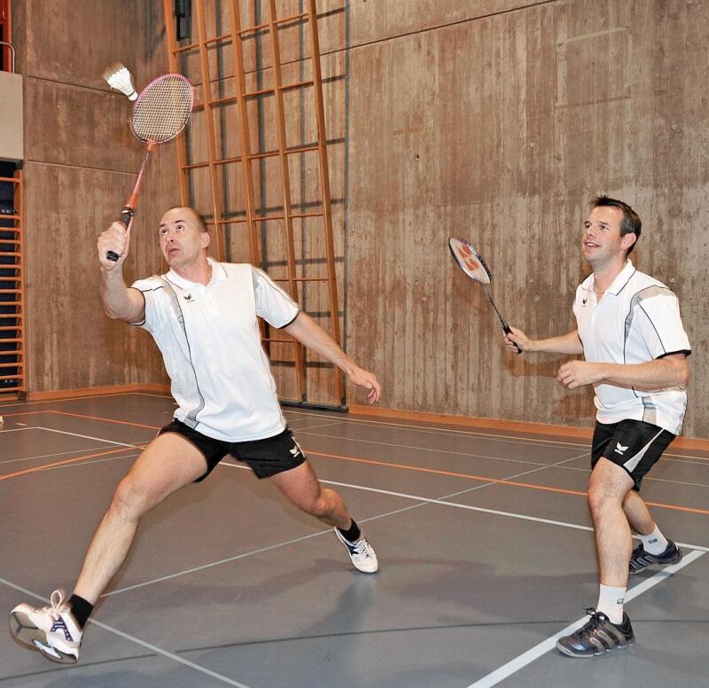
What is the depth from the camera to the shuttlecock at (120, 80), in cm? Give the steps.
Edges: (109, 68), (135, 100)
Real size across the line of sight ≈ 17.8 cm
Size in the image = √((135 − 109)² + (100 − 68)²) = 41 px
Focal length ≈ 810 px
Depth = focal length × real size / size in the image = 810 × 17.8 / 41 = 351.7 cm
